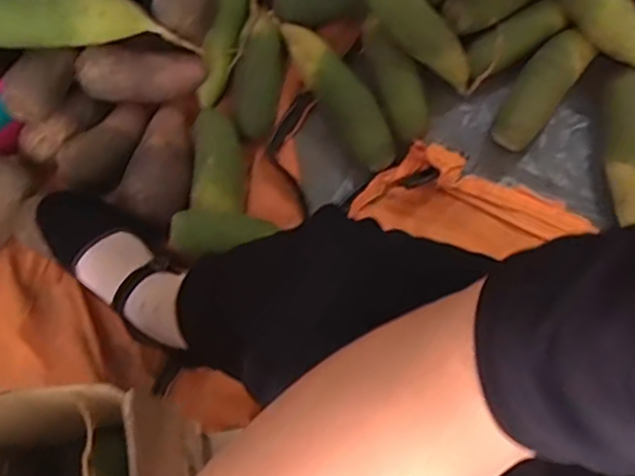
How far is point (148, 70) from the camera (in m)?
0.699
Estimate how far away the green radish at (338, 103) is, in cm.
76.0
